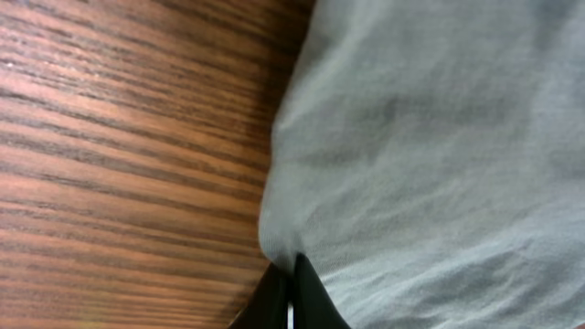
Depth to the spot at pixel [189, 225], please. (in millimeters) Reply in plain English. 77 millimetres from the camera.
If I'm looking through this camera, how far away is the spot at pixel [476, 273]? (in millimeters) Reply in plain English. Close to 118 millimetres.
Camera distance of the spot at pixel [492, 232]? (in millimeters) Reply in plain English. Close to 98 millimetres.
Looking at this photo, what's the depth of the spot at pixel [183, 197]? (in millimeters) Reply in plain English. It's roughly 71 millimetres from the lens.
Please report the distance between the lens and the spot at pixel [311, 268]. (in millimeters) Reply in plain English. Depth: 83 millimetres.
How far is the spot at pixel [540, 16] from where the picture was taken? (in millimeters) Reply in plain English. It's about 54 millimetres away.
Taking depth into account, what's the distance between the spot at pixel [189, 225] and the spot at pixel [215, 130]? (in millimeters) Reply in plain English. Just about 31 millimetres.
